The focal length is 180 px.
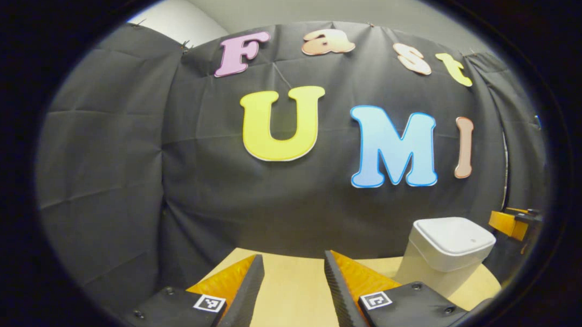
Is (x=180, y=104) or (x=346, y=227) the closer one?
(x=346, y=227)

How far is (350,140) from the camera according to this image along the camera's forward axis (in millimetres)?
608

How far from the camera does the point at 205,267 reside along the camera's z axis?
28.70 inches

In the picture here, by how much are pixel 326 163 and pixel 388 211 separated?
331mm

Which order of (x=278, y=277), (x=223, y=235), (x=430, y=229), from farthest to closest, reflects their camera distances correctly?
(x=223, y=235) > (x=278, y=277) > (x=430, y=229)

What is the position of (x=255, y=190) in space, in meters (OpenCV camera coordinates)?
(-0.142, 0.120, 0.666)

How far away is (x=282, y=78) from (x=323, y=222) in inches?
27.70

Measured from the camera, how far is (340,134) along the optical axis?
24.24 inches

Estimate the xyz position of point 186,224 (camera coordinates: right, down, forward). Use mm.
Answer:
(-559, 353, 736)

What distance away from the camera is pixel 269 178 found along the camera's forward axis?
65.5cm

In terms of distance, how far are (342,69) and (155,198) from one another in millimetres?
1167

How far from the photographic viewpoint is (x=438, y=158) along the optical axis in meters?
0.52

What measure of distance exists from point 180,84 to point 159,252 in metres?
1.11

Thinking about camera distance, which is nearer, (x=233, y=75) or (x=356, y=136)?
(x=356, y=136)

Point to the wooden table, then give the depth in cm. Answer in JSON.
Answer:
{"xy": [291, 304], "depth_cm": 36.9}

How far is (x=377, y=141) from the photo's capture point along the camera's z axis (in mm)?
573

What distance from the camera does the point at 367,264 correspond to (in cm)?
56.7

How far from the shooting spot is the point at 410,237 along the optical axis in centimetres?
35.1
